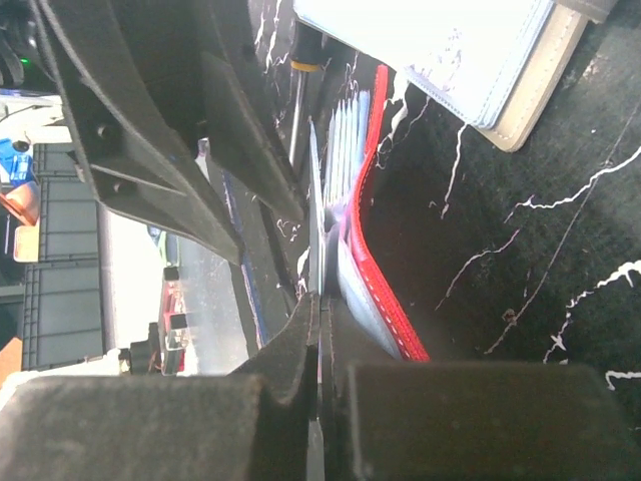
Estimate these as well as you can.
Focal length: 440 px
I'm trying to figure out how much farther back the spot at pixel 372,82 is than the spot at pixel 601,362. Any idea?
A. 12.0 inches B. 8.2 inches C. 5.6 inches D. 3.8 inches
D
camera to the spot at pixel 69,268 distance pls
A. 408.8 inches B. 248.9 inches C. 151.5 inches D. 92.2 inches
D
Which has the larger depth value, the spot at pixel 71,270 or the spot at pixel 280,356?
A. the spot at pixel 71,270 B. the spot at pixel 280,356
A
Find the real distance, not the image one, between the spot at pixel 69,268 and the spot at pixel 601,362.
A. 47.4 inches B. 104.1 inches C. 70.2 inches
B
The spot at pixel 259,268 or the spot at pixel 101,162, farther from camera?
A. the spot at pixel 259,268 B. the spot at pixel 101,162
A
